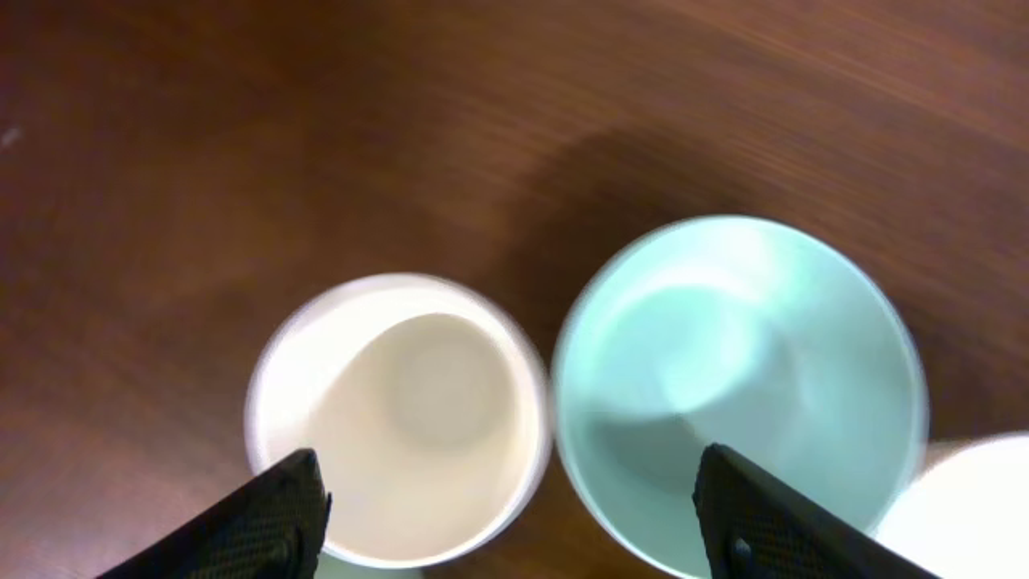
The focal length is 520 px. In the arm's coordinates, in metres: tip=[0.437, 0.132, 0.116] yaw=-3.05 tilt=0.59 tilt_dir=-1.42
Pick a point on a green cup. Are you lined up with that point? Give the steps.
Green cup: pixel (733, 344)
Where the gripper would land: (524, 412)
Offset right in the picture ≈ 0.088 m
Offset up in the picture ≈ 0.029 m
Picture right, in the arm's axes = (cos(yaw), sin(yaw)) = (cos(-3.05), sin(-3.05)) = (-0.996, -0.091)
Picture up, in the arm's axes = (-sin(yaw), cos(yaw)) = (0.091, -0.996)
Move = offset right · picture right + offset up · picture up = 0.088 · (-0.996, -0.091) + 0.029 · (0.091, -0.996) = (-0.085, -0.037) m
Goal = tip + move = (0.437, 0.132) + (-0.085, -0.037) = (0.352, 0.095) m
Distance to move = √((-0.085)² + (-0.037)²) = 0.093 m
Lined up (within 0.02 m)? 0.093 ≥ 0.02, so no
